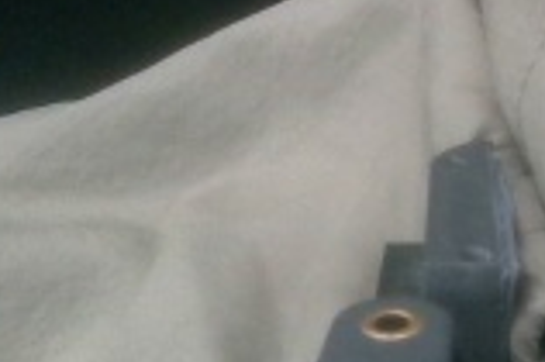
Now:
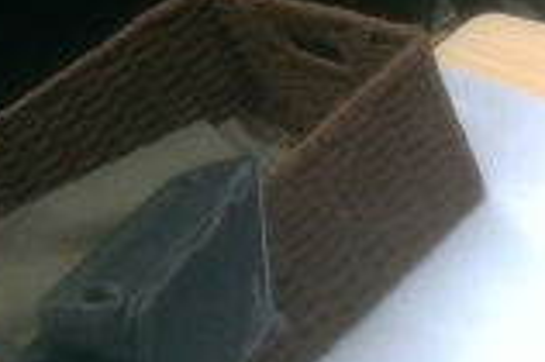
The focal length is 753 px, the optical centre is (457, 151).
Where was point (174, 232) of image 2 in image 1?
on the gripper
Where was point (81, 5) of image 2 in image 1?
out of view
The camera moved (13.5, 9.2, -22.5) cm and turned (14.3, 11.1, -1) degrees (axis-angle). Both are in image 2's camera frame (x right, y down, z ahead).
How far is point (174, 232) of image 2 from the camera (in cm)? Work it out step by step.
Match in image 1: it moves with the camera, so can't triangulate
Depth by eye ≈ 7.5 cm
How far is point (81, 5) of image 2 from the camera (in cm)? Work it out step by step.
Match in image 1: out of view, so can't triangulate
Depth by eye ≈ 116.1 cm
